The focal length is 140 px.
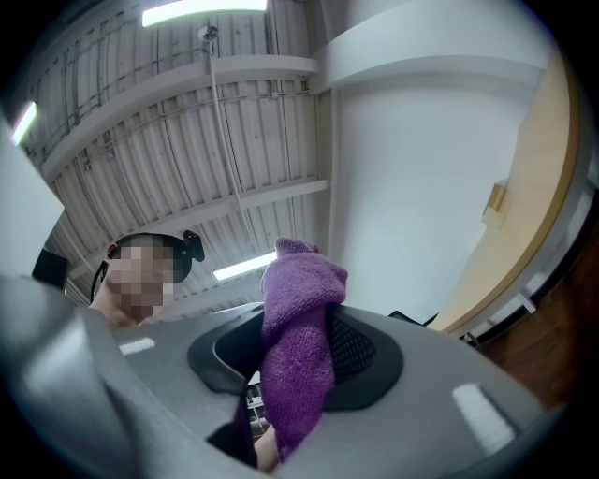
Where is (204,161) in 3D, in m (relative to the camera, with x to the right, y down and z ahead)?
(-1.134, -0.897, 1.445)

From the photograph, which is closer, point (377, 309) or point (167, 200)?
point (167, 200)

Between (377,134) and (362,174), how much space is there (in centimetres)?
49.1

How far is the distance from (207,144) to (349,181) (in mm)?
1851

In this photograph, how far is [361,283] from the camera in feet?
7.30

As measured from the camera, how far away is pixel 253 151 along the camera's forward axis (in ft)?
5.36

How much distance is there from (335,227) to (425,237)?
1.47 metres

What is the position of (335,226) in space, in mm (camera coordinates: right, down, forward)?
(672, -133, 2426)

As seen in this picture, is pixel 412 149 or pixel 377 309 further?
pixel 377 309

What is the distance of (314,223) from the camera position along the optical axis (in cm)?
271.9

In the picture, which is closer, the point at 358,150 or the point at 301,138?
the point at 358,150

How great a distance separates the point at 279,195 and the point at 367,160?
115.5cm

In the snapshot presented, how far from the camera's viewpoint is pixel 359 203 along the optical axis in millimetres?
1748

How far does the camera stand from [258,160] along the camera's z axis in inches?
68.06

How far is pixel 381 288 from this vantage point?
182.9cm

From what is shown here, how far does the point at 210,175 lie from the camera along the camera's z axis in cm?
156.2

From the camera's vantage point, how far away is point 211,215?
1593mm

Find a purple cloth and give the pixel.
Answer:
(298, 346)
